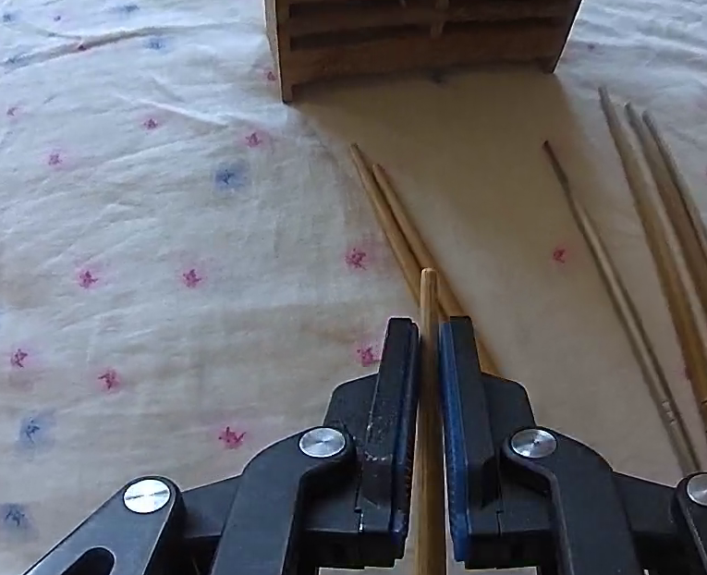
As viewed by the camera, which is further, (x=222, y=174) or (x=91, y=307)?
(x=222, y=174)

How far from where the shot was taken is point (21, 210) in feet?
0.656

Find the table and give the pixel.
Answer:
(17, 176)

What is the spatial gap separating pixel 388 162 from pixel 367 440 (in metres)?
0.160

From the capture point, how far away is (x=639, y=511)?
0.210 ft

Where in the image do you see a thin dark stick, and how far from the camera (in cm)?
[590, 240], 20.9 cm

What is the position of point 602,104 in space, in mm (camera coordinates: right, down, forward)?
(121, -87, 249)

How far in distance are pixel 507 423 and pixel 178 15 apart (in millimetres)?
271

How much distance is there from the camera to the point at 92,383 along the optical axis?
0.560 feet

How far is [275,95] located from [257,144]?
31 millimetres

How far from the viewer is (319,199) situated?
21.2 centimetres

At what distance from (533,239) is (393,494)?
15.7cm

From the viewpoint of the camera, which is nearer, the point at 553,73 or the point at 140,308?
the point at 140,308

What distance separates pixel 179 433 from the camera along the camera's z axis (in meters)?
0.166

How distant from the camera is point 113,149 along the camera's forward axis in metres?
0.218

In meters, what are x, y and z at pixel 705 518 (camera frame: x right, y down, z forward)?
(0.041, 0.030, 0.056)

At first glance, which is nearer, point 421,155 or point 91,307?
point 91,307

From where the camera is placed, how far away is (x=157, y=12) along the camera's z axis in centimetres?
26.6

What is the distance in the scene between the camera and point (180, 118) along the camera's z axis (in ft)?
0.748
